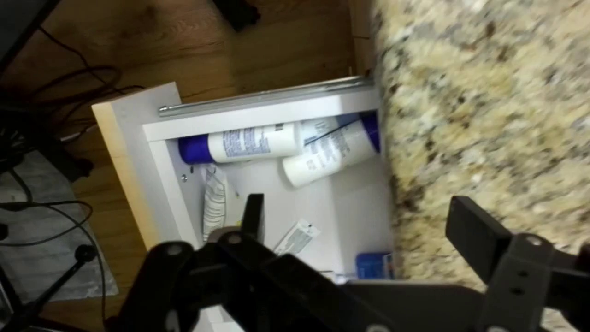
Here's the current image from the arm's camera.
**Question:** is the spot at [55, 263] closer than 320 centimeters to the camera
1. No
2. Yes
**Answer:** 2

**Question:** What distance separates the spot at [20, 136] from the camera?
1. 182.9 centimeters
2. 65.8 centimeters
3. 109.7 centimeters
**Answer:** 3

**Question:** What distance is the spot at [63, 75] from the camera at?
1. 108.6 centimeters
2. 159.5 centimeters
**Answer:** 1

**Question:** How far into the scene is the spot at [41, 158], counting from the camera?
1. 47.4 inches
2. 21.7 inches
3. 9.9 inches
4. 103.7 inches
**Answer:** 1

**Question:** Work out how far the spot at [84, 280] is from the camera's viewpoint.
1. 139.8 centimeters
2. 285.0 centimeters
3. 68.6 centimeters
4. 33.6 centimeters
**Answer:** 1

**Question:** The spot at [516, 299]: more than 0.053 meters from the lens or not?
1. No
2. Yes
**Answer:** 2

